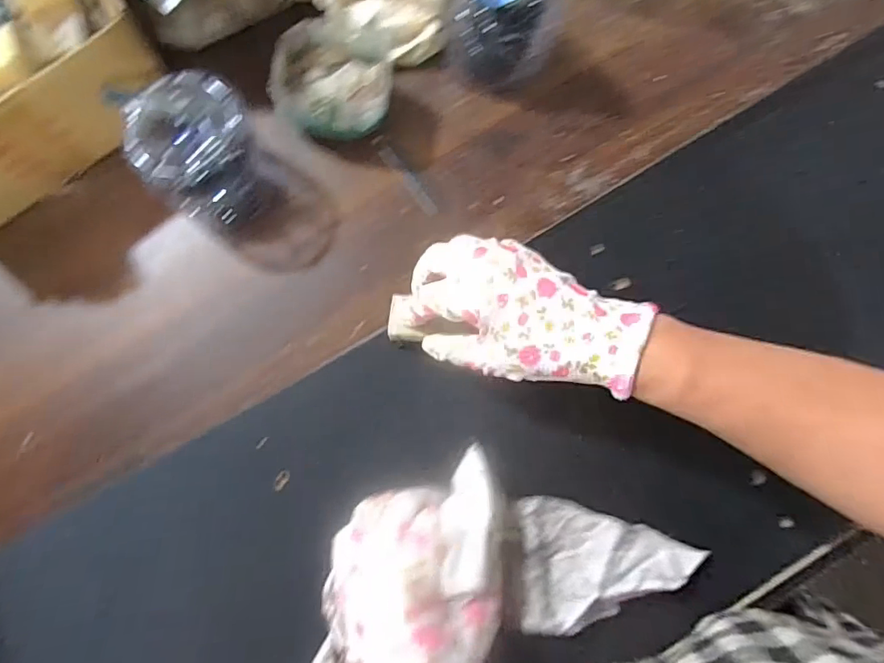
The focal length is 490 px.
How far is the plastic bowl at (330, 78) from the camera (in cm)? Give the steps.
Edge pixels: (268, 78), (393, 78)
True size ≈ 11.8 cm
Size in pixels = 393 − 268 = 125 px
Distance from the camera = focal length × true size / size in pixels = 490 × 11.8 / 125 = 46.3 cm
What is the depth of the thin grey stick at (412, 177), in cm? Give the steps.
Edge pixels: (382, 146), (436, 214)
True size ≈ 8.4 cm
Size in pixels = √((436 − 382)² + (214 − 146)²) = 87 px
Distance from the camera = focal length × true size / size in pixels = 490 × 8.4 / 87 = 47.3 cm
